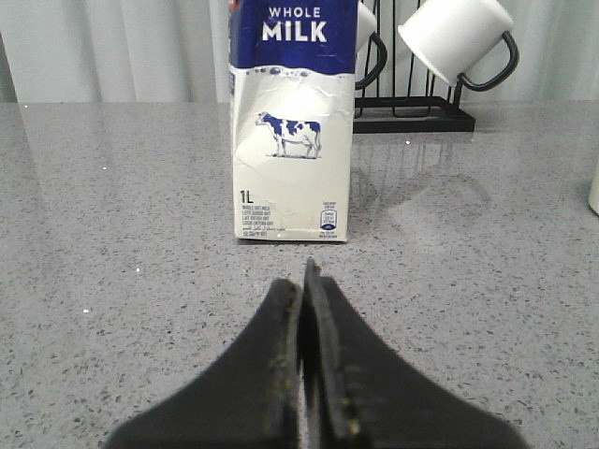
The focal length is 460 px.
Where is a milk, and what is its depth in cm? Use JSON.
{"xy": [292, 58], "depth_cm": 25.3}
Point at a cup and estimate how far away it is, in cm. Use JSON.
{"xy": [450, 35], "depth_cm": 47.1}
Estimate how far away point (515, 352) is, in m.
0.21
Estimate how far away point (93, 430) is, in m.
0.18
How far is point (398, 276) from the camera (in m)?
0.27
